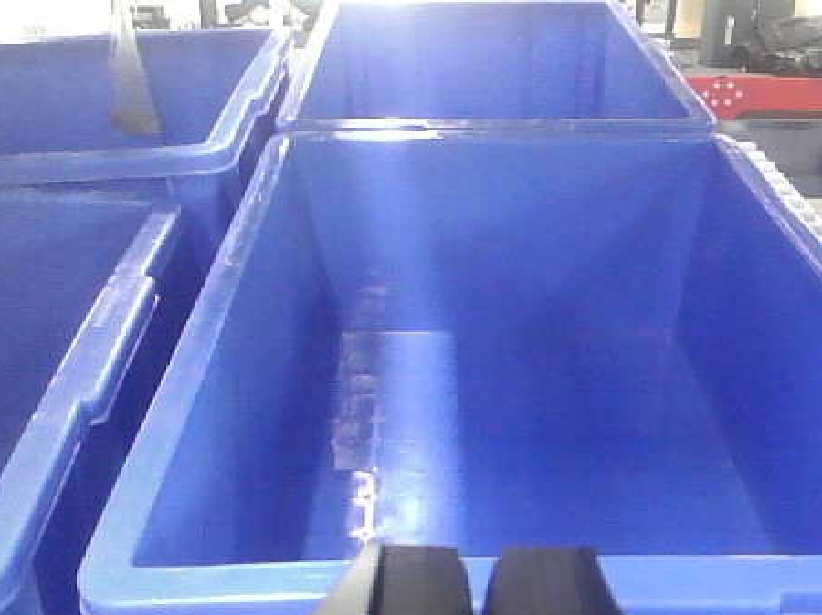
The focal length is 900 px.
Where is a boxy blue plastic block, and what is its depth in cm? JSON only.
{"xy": [433, 62], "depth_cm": 107.5}
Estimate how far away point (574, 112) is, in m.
1.090
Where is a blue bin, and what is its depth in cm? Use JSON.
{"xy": [479, 342], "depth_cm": 75.1}
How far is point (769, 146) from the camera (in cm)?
116.8
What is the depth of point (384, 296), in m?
0.742
